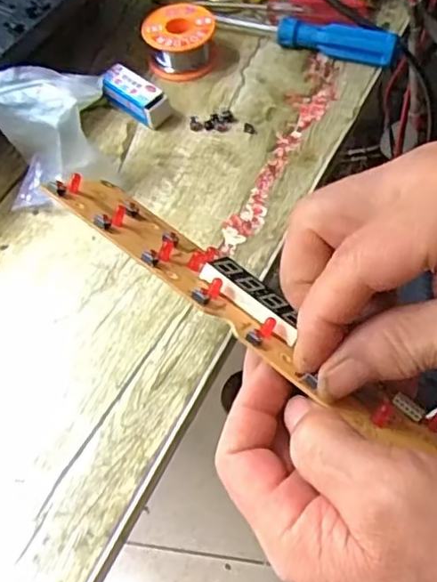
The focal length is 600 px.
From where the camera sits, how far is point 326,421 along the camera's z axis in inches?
8.17

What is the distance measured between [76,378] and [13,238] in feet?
0.377

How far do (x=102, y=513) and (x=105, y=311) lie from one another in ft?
0.394

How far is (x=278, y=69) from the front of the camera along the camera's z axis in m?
0.469

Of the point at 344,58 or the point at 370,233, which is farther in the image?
the point at 344,58

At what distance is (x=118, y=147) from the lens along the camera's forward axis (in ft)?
1.424

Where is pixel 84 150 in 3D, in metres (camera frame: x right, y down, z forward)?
(-0.087, -0.091, 0.393)

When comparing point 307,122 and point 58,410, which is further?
point 307,122

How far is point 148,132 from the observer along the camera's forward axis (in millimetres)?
438

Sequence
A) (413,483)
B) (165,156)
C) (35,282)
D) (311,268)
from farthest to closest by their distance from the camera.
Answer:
1. (165,156)
2. (35,282)
3. (311,268)
4. (413,483)

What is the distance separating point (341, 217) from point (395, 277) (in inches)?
1.33

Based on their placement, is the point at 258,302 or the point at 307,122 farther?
the point at 307,122

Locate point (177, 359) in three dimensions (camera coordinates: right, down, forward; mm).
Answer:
(-23, 39, 341)

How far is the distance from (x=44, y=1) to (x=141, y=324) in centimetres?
25.7

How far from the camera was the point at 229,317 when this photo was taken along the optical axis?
246 millimetres

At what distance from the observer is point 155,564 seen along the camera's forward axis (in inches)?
28.13

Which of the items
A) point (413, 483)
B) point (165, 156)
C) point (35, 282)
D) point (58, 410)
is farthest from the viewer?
point (165, 156)

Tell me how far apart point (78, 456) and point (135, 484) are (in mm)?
35

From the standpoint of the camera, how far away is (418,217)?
196 millimetres

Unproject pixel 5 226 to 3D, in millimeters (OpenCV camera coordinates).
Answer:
(-142, -43, 403)

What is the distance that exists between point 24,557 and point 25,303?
0.150 metres

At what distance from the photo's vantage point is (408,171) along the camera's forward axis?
21.2 cm

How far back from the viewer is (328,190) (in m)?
0.227
